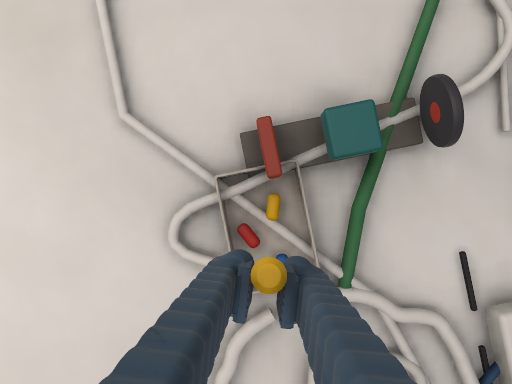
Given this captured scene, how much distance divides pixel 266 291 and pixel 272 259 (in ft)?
0.07

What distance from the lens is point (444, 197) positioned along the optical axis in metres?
0.43

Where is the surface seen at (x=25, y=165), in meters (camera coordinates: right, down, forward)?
(-0.257, -0.030, 0.438)

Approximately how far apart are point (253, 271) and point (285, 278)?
2.1 cm

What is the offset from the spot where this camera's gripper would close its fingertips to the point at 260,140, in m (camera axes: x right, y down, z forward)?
(-0.003, -0.121, 0.089)

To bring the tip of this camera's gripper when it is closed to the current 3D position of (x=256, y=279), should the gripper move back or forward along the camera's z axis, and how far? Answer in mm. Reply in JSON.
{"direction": "back", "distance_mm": 49}

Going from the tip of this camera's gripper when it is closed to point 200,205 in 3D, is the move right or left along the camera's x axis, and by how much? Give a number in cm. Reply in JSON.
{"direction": "left", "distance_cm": 6.6}

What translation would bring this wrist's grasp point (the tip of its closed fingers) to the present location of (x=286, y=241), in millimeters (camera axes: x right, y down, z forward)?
(26, -17, 133)

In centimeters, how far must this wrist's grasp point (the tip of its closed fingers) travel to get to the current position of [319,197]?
16.2

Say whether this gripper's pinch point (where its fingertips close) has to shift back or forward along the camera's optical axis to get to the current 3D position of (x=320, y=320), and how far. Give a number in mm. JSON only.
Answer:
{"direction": "back", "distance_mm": 110}

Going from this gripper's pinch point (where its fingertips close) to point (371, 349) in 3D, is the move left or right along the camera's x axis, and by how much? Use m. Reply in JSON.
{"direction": "right", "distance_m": 0.036}

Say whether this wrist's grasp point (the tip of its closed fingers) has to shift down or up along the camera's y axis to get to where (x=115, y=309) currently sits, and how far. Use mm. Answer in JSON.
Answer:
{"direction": "down", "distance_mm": 59}

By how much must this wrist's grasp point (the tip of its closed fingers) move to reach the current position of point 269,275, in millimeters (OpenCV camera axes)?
(1, -19, -50)

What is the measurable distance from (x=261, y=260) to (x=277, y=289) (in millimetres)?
20

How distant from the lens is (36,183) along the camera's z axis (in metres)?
0.44

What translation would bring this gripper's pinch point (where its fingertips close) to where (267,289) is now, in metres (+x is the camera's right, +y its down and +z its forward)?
(0.000, -0.010, -0.050)

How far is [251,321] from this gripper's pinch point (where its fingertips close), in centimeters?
14.2

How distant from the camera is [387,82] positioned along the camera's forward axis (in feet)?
1.41

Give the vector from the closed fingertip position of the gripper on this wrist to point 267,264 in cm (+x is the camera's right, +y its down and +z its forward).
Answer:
(0.0, -2.5, -4.8)

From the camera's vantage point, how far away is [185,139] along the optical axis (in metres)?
0.43
